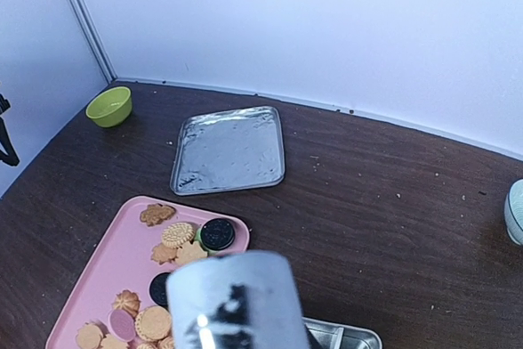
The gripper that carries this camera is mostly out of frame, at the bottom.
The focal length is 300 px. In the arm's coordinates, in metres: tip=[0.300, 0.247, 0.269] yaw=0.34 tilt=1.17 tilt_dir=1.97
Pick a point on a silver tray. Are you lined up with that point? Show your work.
Silver tray: at (229, 150)
Spot straight below the gripper: (247, 337)
Offset right in the picture ≈ -0.064 m
Offset up in the picture ≈ 0.364 m
Picture right, in the arm's axes = (cos(yaw), sin(yaw)) = (cos(0.34), sin(0.34)) = (0.943, 0.333)
Picture up, in the arm's axes = (-sin(yaw), cos(yaw)) = (-0.333, 0.943)
Move = offset right · picture right + offset up · picture up = -0.064 · (0.943, 0.333) + 0.364 · (-0.333, 0.943) = (-0.182, 0.322) m
Target = tip + move = (0.300, 0.247) + (-0.182, 0.322) = (0.118, 0.569) m
Distance to move = √((-0.182)² + 0.322²) = 0.370 m
Lined up (within 0.02 m)? 0.370 ≥ 0.02, so no
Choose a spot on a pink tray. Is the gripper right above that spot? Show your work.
Pink tray: at (120, 264)
Spot straight below the gripper: (247, 337)
Offset right in the picture ≈ -0.226 m
Offset up in the picture ≈ 0.159 m
Picture right, in the arm's axes = (cos(yaw), sin(yaw)) = (cos(0.34), sin(0.34)) = (0.943, 0.333)
Picture up, in the arm's axes = (-sin(yaw), cos(yaw)) = (-0.333, 0.943)
Move = offset right · picture right + offset up · picture up = -0.226 · (0.943, 0.333) + 0.159 · (-0.333, 0.943) = (-0.266, 0.075) m
Target = tip + move = (0.300, 0.247) + (-0.266, 0.075) = (0.034, 0.322) m
Distance to move = √((-0.266)² + 0.075²) = 0.276 m
Lined up (within 0.02 m)? 0.276 ≥ 0.02, so no
